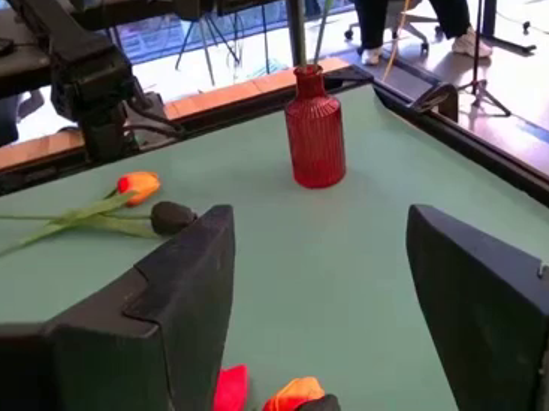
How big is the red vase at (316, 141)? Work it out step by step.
Real size ≈ 13.0 cm
Edges: (307, 66), (322, 188)
Size in pixels = sqrt((322 - 307)^2 + (188 - 66)^2) = 123 px
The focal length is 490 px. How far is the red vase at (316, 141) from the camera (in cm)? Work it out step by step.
Distance = focal length * real size / size in pixels = 490 * 13.0 / 123 = 51.8 cm
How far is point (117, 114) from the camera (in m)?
0.586
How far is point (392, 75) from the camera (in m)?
2.901
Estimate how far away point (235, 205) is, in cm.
51.5
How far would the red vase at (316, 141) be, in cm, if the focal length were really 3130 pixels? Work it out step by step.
Distance = focal length * real size / size in pixels = 3130 * 13.0 / 123 = 330.8 cm
